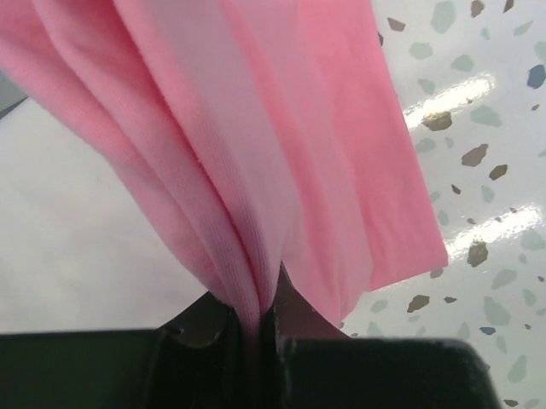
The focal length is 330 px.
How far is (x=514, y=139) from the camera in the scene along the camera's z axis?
23.3 cm

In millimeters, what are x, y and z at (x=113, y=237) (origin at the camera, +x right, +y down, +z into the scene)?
(-109, 20, 218)

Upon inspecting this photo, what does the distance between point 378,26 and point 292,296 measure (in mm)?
217

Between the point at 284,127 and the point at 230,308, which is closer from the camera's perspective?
the point at 230,308

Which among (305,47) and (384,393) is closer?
(384,393)

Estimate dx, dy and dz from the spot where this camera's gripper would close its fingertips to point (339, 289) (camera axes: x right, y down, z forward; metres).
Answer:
(0.050, 0.032, 0.080)

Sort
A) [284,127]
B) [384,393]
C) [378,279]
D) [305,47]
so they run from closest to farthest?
[384,393] < [284,127] < [305,47] < [378,279]

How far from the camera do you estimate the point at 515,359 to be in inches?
10.00

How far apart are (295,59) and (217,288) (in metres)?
0.177

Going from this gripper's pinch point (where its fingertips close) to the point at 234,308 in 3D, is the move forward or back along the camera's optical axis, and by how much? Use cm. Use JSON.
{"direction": "back", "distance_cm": 6.1}

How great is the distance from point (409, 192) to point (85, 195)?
0.732 feet

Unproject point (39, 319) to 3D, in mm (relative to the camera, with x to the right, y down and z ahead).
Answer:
(-162, 76, 223)

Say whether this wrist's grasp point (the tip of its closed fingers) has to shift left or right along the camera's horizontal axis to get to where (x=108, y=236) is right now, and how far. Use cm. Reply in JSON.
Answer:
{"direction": "left", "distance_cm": 10.4}

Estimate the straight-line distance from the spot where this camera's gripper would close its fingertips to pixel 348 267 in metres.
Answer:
0.105

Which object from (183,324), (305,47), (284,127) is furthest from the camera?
(305,47)

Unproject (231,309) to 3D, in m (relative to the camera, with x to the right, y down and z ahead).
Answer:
(-0.012, 0.027, 0.086)

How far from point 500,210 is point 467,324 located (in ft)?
0.296

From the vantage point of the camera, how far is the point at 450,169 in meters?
0.241

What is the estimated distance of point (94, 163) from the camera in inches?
8.34

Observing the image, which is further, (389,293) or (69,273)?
(389,293)

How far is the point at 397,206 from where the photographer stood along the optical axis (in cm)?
24.5

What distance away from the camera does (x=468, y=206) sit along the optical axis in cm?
24.3

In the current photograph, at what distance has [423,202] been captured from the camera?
0.798 feet

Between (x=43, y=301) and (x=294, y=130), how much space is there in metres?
0.204

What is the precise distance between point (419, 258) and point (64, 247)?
0.827ft

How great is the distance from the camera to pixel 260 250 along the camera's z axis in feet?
0.301

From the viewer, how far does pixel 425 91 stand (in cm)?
23.6
